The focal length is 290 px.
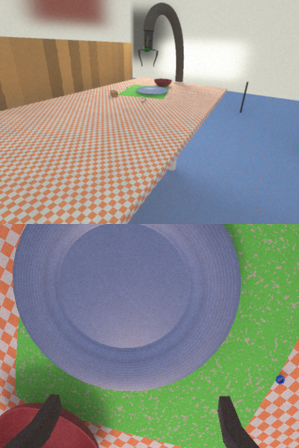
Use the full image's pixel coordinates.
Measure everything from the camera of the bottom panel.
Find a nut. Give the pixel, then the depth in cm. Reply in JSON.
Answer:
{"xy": [279, 381], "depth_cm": 30.8}

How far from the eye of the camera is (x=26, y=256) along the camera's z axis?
257 millimetres

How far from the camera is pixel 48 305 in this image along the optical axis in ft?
0.93

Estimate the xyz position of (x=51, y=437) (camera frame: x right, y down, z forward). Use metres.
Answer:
(-0.137, 0.138, 0.370)

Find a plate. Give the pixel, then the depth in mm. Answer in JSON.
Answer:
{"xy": [126, 282], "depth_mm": 272}

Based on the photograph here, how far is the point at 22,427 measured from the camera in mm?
357

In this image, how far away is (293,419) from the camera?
0.34 m

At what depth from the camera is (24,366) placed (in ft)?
1.07

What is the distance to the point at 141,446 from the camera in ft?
1.22

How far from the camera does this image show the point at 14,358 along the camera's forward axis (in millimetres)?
325

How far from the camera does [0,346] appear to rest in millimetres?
319
